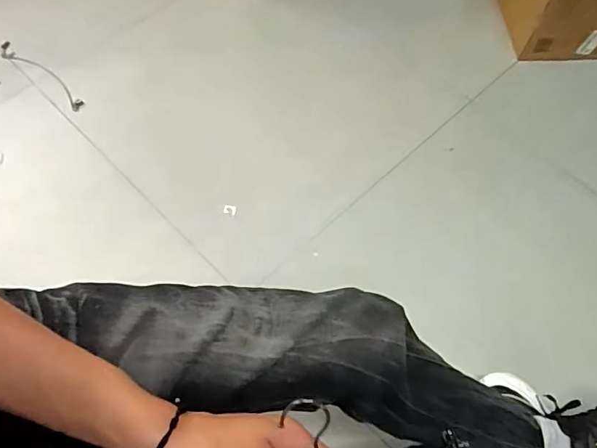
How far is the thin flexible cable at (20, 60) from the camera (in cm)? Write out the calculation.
Endpoints: (0, 44), (84, 107)
True span ≈ 26.3 cm
Span in pixels = sqrt((84 - 0)^2 + (107 - 44)^2) = 105 px
Focal length ≈ 490 px
Depth = focal length * true span / span in pixels = 490 * 26.3 / 105 = 122.7 cm
